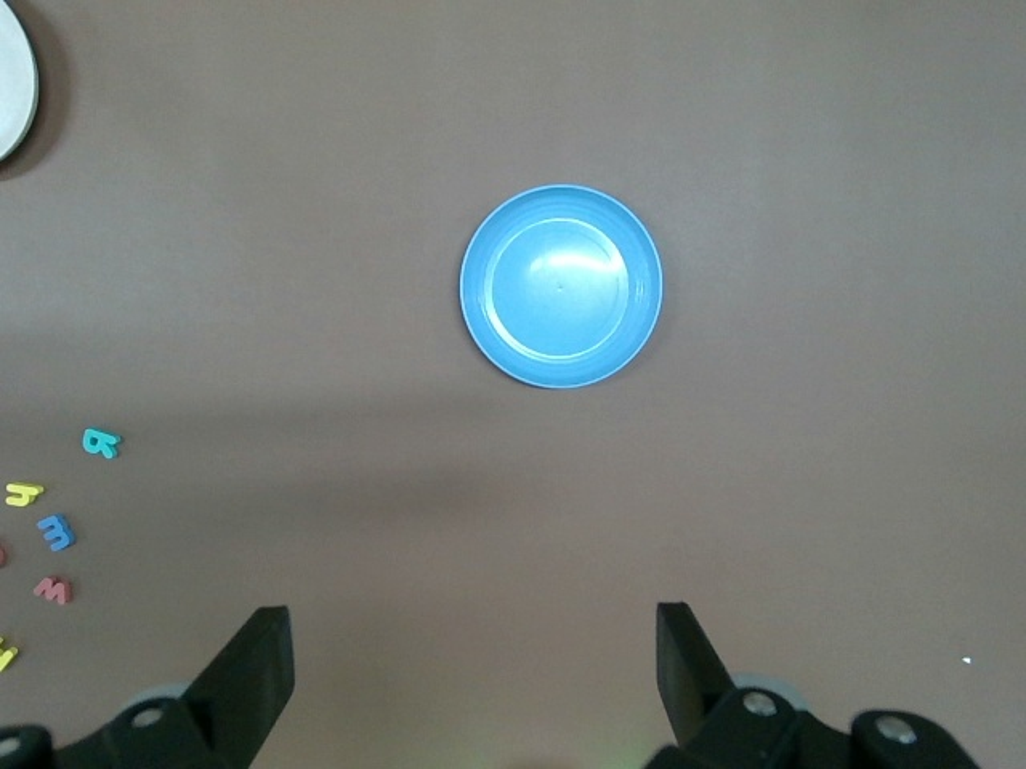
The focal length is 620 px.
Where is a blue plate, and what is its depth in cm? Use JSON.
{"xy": [561, 279], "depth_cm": 62.2}
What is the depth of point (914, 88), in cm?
59.3
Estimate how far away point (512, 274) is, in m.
0.622
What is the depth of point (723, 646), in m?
0.677
